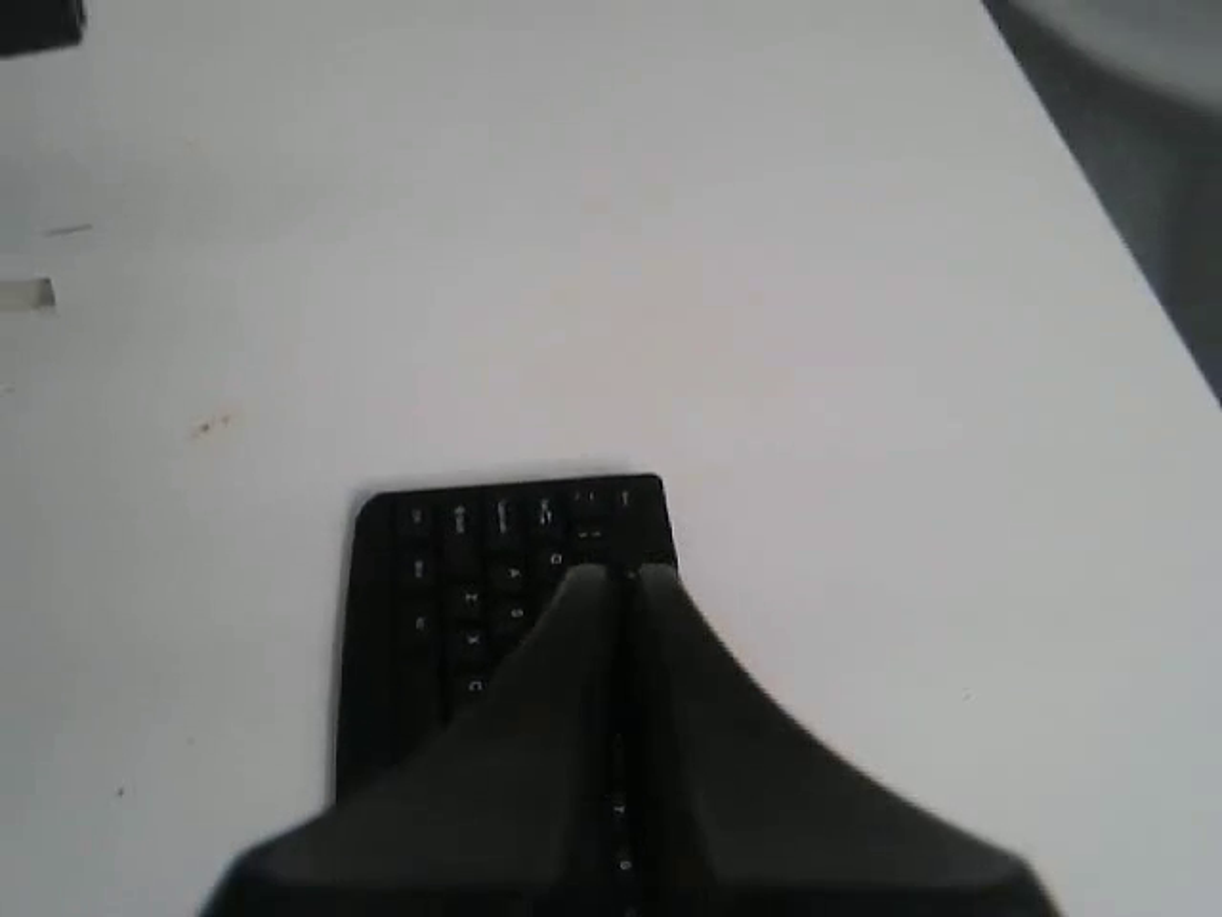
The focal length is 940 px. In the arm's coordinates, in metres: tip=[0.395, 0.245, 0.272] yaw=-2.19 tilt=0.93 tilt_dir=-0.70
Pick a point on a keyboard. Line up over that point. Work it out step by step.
Keyboard: pixel (455, 572)
Spot straight below the gripper: (510, 910)
Offset right in the picture: about -0.033 m
Offset up in the picture: about 0.126 m
Picture right, in the arm's axes = (cos(yaw), sin(yaw)) = (cos(-2.19), sin(-2.19)) = (-0.580, -0.814)
Picture up, in the arm's axes = (-sin(yaw), cos(yaw)) = (0.814, -0.580)
Move = offset right * picture right + offset up * picture up = -0.033 * (-0.580, -0.814) + 0.126 * (0.814, -0.580) = (0.122, -0.046) m
New position = tip + move = (0.395, 0.245) + (0.122, -0.046) = (0.517, 0.199) m
Length of the move = sqrt(0.122^2 + (-0.046)^2) = 0.130 m
Lined up before the move (within 0.02 m)? 0.130 >= 0.02, so no
